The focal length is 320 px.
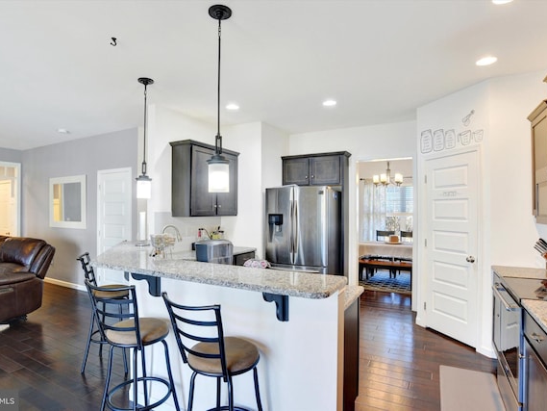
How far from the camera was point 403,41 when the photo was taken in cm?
267

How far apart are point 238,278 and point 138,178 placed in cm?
227

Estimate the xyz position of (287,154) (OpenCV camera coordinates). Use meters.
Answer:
(0.25, -0.91, 5.83)

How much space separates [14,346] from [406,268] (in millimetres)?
5962

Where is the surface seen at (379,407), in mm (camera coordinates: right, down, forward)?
(783, 1501, 2449)

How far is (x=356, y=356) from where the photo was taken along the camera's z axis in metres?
2.25

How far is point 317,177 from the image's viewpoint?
212 inches

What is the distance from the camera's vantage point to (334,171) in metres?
5.27

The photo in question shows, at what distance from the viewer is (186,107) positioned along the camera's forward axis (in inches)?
165

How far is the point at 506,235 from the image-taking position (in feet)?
11.0

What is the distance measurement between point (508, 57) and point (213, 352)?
11.2 ft

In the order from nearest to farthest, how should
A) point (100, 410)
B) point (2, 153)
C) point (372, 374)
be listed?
point (100, 410) < point (372, 374) < point (2, 153)

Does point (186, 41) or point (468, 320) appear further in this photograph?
point (468, 320)

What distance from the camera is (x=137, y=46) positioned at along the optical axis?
8.70 feet

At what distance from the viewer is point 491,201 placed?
342cm

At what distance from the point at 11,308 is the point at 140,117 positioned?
2.97 metres

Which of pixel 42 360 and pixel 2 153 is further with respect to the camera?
pixel 2 153

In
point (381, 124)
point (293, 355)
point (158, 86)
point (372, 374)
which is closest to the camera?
point (293, 355)

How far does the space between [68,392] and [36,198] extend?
17.7 feet

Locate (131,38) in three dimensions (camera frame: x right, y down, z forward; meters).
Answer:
(-1.13, -1.32, 2.53)

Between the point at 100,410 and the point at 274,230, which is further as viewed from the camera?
the point at 274,230

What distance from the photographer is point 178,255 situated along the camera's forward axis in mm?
3991

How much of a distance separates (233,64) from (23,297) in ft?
12.9
